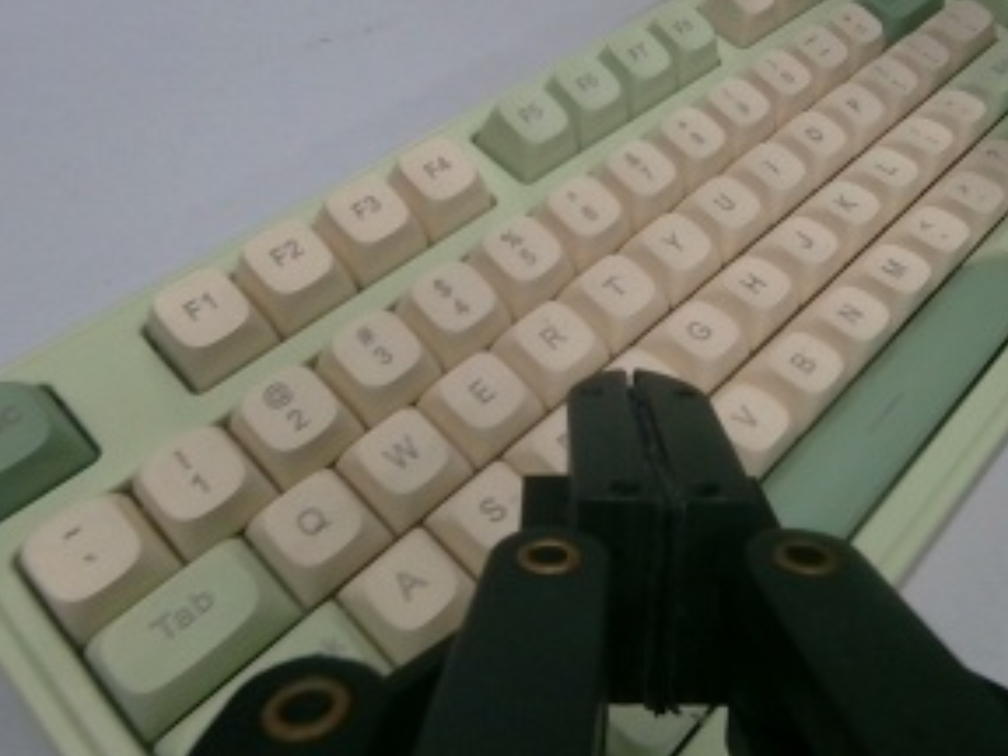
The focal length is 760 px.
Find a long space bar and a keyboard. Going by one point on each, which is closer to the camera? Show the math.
Long space bar: pixel (831, 481), depth: about 14.1 cm
Keyboard: pixel (813, 201), depth: about 18.1 cm
Compare the depths: 14.1 < 18.1
Answer: long space bar
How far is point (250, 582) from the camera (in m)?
0.119
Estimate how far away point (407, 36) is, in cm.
25.5
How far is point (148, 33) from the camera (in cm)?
24.6
